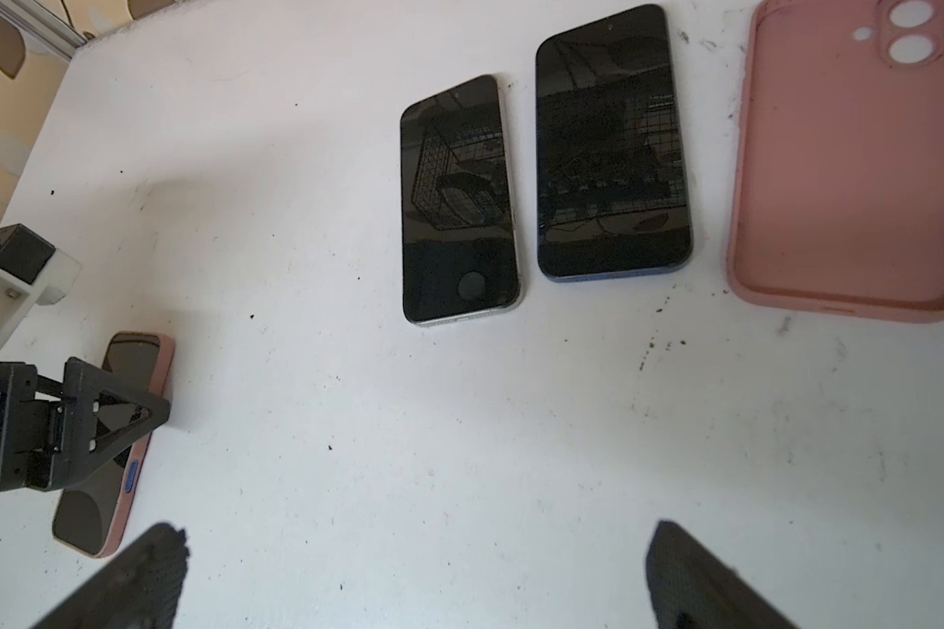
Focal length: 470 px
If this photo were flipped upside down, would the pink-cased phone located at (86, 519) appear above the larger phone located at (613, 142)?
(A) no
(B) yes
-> (B) yes
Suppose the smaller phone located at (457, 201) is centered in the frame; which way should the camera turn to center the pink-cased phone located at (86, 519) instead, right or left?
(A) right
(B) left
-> (B) left
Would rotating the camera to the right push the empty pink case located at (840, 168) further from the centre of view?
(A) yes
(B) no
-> (B) no
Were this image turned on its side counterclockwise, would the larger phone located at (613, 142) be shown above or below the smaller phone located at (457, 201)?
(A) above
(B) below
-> (A) above
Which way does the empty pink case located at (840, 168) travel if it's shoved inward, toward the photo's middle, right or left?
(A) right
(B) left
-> (B) left
